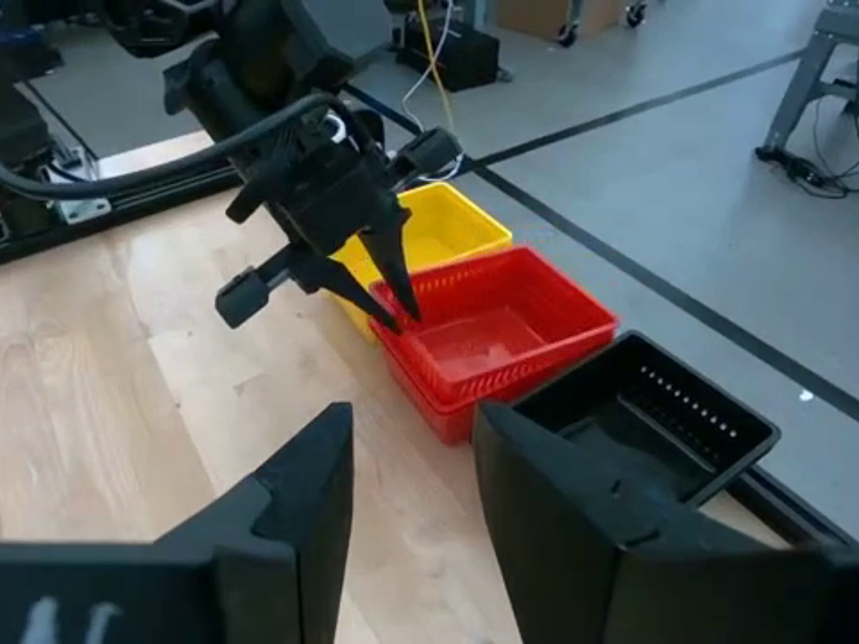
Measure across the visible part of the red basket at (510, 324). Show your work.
Real size ≈ 15.3 cm
Edges: (395, 361), (577, 286)
Apparent size = √((577 − 395)² + (361 − 286)²) = 197 px
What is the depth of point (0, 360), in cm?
52.0
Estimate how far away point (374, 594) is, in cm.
35.5
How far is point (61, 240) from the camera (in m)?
0.649
